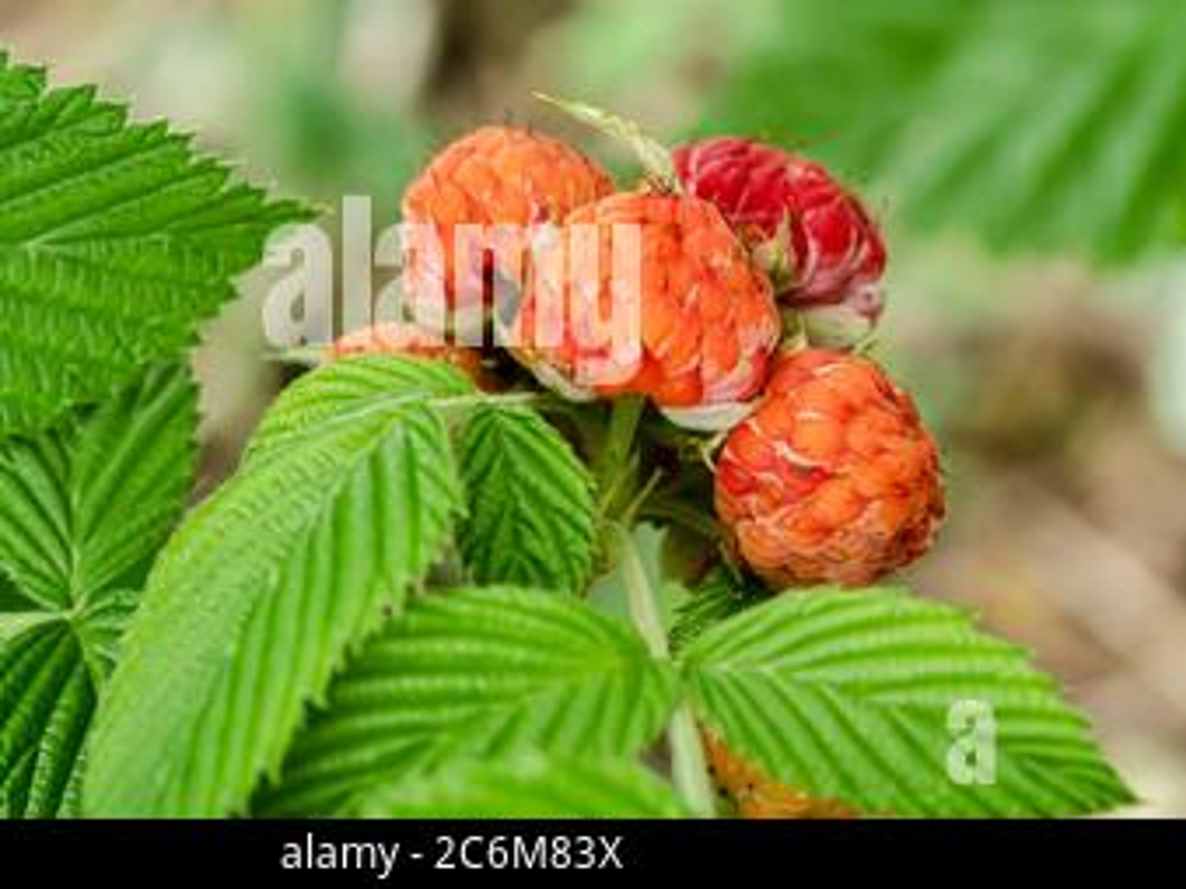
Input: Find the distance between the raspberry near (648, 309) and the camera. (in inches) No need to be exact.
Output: About 10 inches
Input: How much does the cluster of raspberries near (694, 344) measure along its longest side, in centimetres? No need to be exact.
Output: About 5 centimetres
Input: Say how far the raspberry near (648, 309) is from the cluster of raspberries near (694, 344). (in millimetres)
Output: About 4 millimetres
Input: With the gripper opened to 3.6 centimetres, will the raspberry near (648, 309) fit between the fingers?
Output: Yes
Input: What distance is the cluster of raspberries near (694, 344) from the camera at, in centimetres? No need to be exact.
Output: About 26 centimetres
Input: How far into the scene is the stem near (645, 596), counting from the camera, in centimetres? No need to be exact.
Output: About 26 centimetres
